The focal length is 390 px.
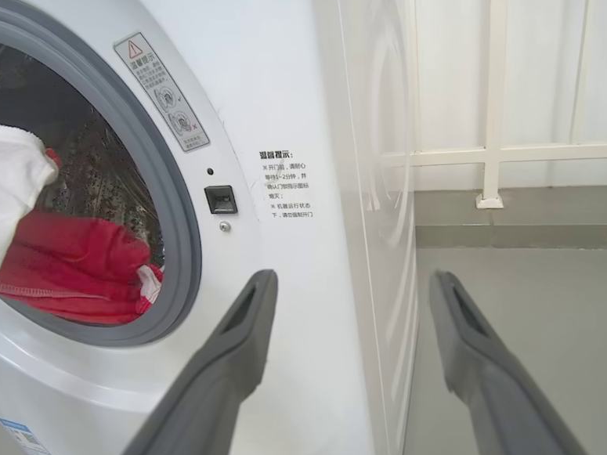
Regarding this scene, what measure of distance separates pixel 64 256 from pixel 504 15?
0.92 meters

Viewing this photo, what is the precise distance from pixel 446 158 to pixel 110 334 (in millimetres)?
856

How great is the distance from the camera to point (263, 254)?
280mm

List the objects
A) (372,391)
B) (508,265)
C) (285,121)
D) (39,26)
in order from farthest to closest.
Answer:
(508,265) > (372,391) > (39,26) > (285,121)

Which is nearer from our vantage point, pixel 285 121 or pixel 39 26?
pixel 285 121

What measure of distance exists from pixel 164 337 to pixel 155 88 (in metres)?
0.25

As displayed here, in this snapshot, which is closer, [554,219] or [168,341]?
[168,341]

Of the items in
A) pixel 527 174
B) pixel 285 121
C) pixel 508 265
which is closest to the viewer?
pixel 285 121

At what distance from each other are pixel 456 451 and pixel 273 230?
479mm

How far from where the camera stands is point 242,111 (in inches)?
9.14

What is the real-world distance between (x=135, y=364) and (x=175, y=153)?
0.877 ft

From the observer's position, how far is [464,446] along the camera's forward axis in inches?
21.05

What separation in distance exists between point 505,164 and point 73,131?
104.3 cm

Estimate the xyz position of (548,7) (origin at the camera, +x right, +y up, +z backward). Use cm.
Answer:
(58.3, 52.7, -83.1)

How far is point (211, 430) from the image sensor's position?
0.07m

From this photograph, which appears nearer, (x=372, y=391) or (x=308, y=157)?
(x=308, y=157)

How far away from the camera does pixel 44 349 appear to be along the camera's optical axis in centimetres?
48.1

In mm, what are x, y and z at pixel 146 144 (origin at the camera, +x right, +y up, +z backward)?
(-114, 61, -289)

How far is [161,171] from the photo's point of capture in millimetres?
297

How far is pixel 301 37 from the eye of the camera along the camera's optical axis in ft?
0.66

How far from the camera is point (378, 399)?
34.6cm

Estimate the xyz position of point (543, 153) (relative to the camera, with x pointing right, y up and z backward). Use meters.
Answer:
(0.601, 0.187, -0.899)

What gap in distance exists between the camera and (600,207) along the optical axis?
91.8 centimetres
